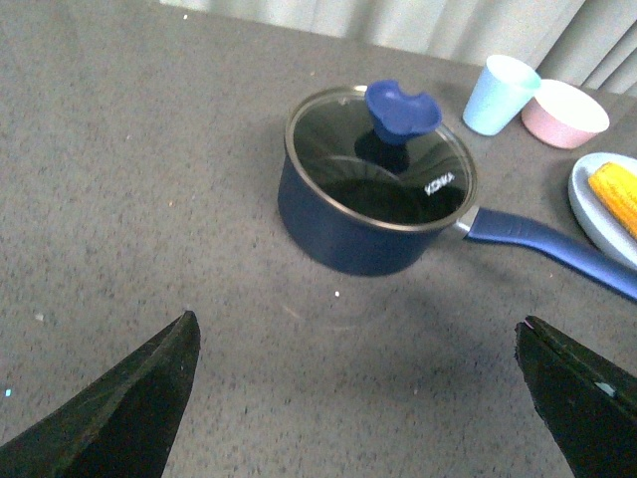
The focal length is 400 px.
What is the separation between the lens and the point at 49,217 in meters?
0.315

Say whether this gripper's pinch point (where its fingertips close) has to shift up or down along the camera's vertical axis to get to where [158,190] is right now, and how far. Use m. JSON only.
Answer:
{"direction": "up", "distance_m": 0.070}

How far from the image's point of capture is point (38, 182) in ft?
1.093

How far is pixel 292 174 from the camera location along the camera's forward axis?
31.0 centimetres

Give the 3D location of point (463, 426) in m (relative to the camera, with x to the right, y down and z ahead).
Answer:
(0.109, 0.136, 0.295)

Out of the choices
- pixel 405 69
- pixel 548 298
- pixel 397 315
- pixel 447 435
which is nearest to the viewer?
pixel 447 435

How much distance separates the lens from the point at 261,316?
0.311 meters

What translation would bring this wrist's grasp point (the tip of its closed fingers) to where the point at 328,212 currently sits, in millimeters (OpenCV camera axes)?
(0, -45, 186)

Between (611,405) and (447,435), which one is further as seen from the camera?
(447,435)

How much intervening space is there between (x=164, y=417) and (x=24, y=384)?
8.85 inches

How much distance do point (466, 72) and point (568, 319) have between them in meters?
0.444

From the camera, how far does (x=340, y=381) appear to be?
0.293 meters

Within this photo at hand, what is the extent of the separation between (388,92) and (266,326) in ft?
0.672

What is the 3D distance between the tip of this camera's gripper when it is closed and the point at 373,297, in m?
0.249

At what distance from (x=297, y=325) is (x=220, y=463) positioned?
4.30 inches

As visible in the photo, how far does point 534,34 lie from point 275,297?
63.8cm

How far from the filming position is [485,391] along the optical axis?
1.037 ft

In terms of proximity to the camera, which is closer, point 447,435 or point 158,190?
point 447,435

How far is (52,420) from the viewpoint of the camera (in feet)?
0.211

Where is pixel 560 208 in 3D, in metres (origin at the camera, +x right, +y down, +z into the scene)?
(0.303, -0.045, 0.489)

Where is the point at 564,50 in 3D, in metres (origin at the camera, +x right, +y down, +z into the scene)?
(0.450, -0.354, 0.714)

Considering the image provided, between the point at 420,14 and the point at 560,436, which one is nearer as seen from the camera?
the point at 560,436

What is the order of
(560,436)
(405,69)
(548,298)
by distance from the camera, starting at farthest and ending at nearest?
(405,69) > (548,298) > (560,436)

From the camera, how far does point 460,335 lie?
34.3 cm

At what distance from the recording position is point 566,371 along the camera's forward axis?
8.2cm

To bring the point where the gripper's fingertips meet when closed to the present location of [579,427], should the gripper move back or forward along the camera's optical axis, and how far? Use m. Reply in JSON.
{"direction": "back", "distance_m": 0.022}

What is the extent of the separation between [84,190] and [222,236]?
0.125 metres
